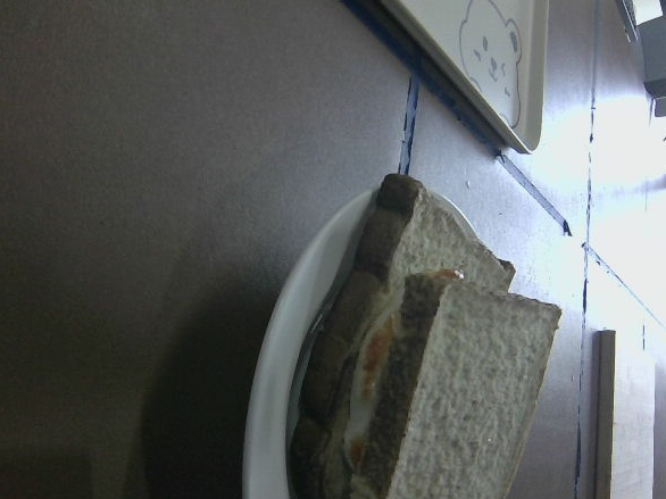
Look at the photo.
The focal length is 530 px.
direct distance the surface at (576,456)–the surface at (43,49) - 23.0 inches
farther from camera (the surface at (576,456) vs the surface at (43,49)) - The surface at (576,456)
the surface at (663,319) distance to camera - 41.1 inches
